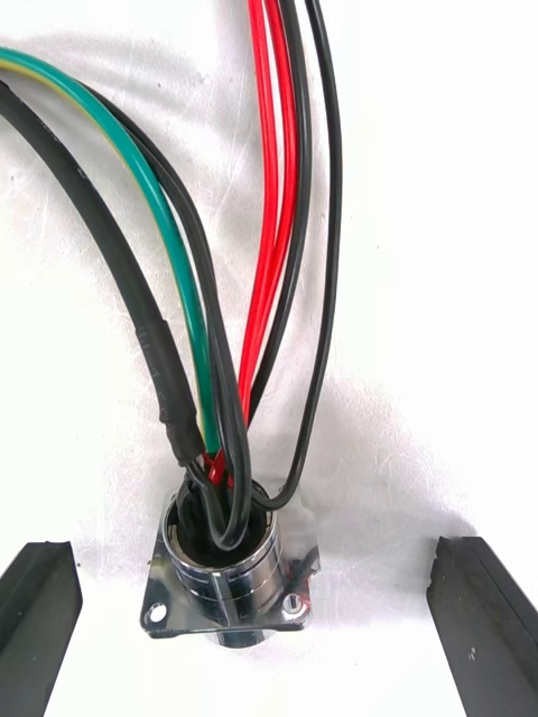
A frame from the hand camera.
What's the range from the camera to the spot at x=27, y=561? 9.8 centimetres, roughly.
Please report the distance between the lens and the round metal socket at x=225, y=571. About 8.2 centimetres from the camera.
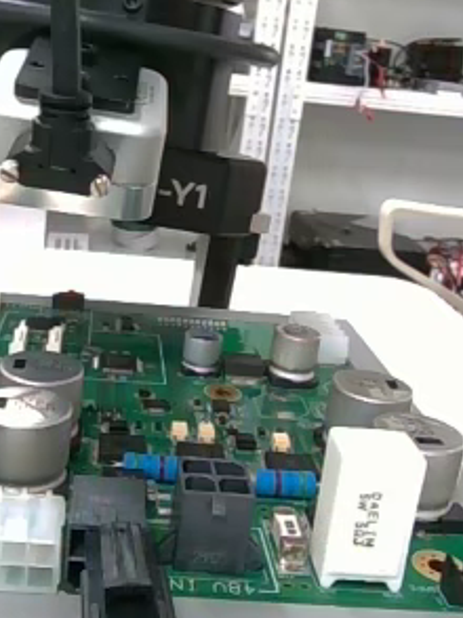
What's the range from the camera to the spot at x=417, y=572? 15.3 centimetres, roughly.
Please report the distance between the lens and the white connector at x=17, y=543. About 12.8 centimetres from the camera.
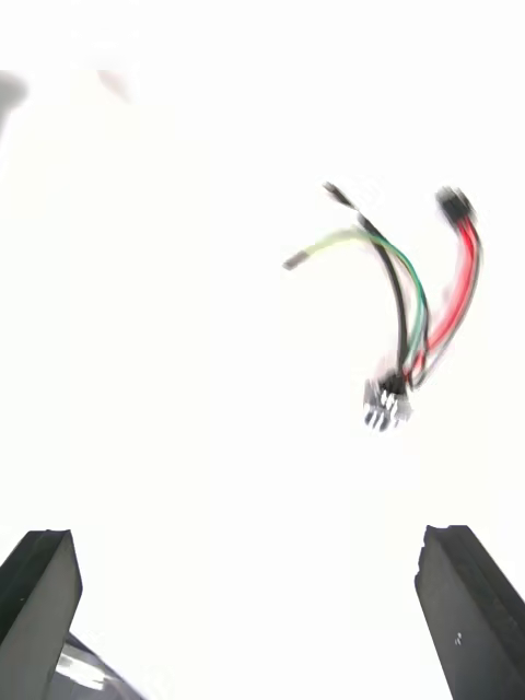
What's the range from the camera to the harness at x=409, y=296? 31.1 centimetres, roughly.
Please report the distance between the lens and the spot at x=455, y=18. About 29.9 centimetres from the camera.
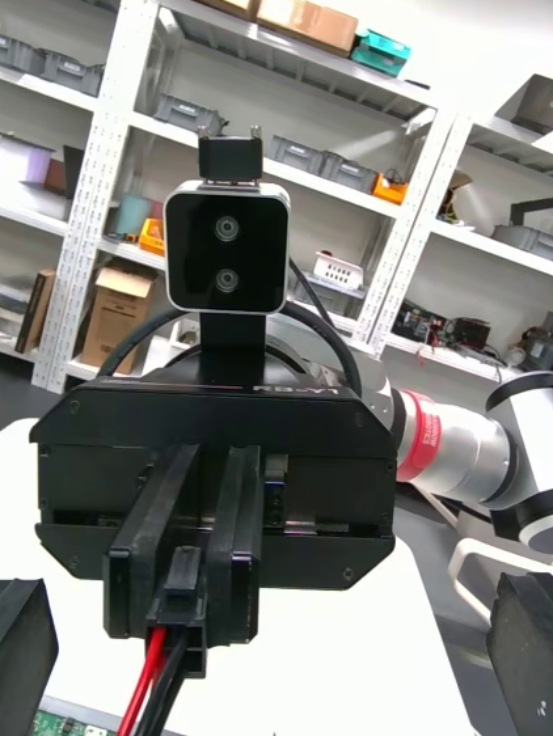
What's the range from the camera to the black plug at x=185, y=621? 9.7 centimetres, roughly.
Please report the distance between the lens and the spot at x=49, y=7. About 226.0 centimetres from the camera.
